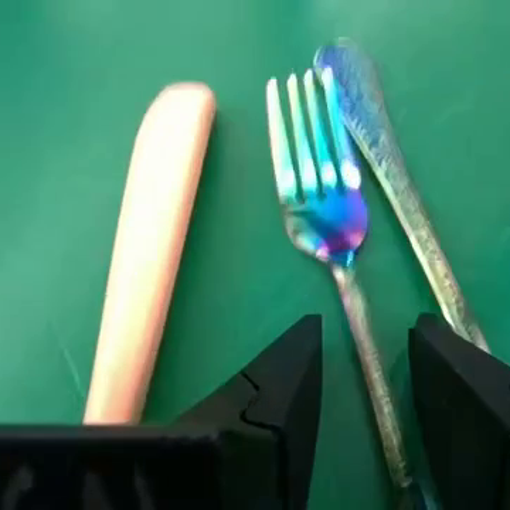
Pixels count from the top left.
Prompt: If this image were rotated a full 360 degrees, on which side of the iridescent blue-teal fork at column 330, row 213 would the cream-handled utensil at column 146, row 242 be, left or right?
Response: left

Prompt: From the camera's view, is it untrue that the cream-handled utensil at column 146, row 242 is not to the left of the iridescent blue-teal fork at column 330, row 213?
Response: yes

